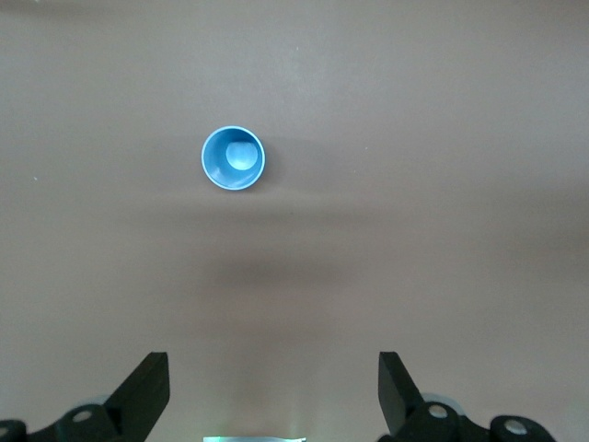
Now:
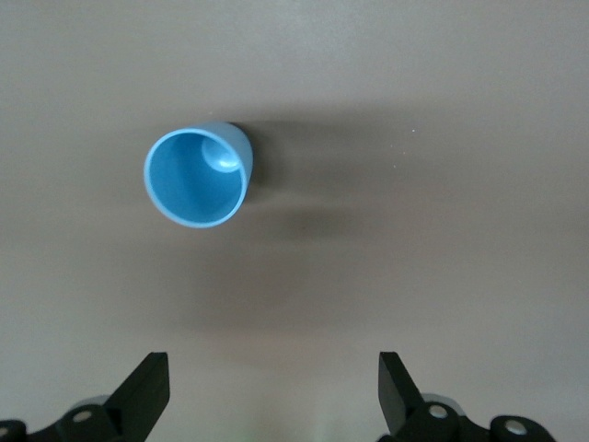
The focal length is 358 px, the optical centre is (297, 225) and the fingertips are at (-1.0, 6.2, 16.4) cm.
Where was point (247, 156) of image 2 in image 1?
[262, 152]
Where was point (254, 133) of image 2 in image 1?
[264, 143]
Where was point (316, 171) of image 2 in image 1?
[303, 173]
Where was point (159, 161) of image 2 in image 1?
[210, 146]
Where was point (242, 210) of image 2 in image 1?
[249, 198]
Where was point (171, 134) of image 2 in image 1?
[223, 128]
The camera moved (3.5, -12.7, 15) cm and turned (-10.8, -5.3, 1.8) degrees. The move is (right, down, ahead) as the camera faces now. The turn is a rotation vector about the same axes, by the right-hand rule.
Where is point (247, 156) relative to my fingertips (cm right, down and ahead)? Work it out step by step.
In image 1: (262, 152)
Lens distortion: small
With the camera's turn undone = (262, 152) rotated by (10.8, 5.3, -1.8) degrees = (291, 79)
Shift in y = 79 - 156 = -77 px
Pixels from centre = 79 - 225 = -146 px
Depth = (focal length × move down - pixels from centre × move ahead) / shift = (358 × (-12.7) - (-146) × 15) / (-77) = (-4546.6 - (-2190)) / (-77) = -2356.6 / (-77) = 30.6 cm
Right of the camera = (x - centre x) × depth / focal length = (247 - 297) × 30.6 / 358 = -4.3 cm
Down from the camera = (y - centre y) × depth / focal length = (156 - 225) × 30.6 / 358 = -5.9 cm
Offset = (right, down, depth) - fingertips = (-4.3, -5.9, 30.6) - (-1.0, 6.2, 16.4) = (-3.3, -12.1, 14.2) cm
Between the fingers? no
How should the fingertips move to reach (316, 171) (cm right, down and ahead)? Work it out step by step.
In image 1: (303, 173)
Lens distortion: small
With the camera's turn undone = (303, 173) rotated by (10.8, 5.3, -1.8) degrees = (335, 100)
Shift in y = 100 - 171 = -71 px
Pixels from centre = 100 - 225 = -125 px
Depth = (focal length × move down - pixels from centre × move ahead) / shift = (358 × (-12.7) - (-125) × 15) / (-71) = (-4546.6 - (-1875)) / (-71) = -2671.6 / (-71) = 37.6 cm
Right of the camera = (x - centre x) × depth / focal length = (316 - 297) × 37.6 / 358 = 2.0 cm
Down from the camera = (y - centre y) × depth / focal length = (171 - 225) × 37.6 / 358 = -5.7 cm
Offset = (right, down, depth) - fingertips = (2.0, -5.7, 37.6) - (-1.0, 6.2, 16.4) = (3.0, -11.9, 21.2) cm
Between the fingers? no
